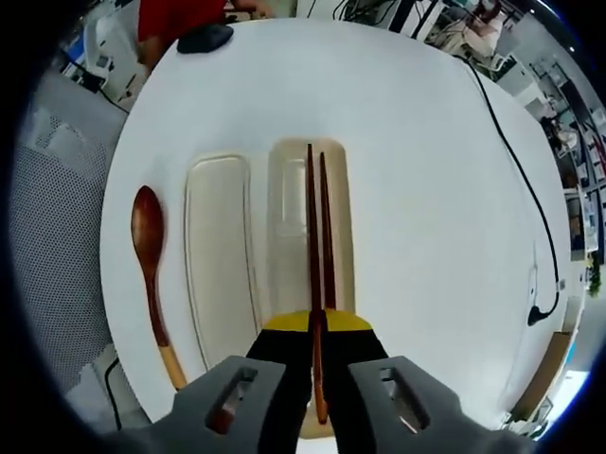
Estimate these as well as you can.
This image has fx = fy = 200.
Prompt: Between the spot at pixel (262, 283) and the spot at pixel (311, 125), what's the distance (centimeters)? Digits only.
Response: 13.3

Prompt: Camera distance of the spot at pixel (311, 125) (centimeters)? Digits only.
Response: 15.9

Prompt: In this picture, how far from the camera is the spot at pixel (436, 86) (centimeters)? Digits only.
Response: 19.7

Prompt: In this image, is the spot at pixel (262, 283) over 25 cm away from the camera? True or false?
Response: false

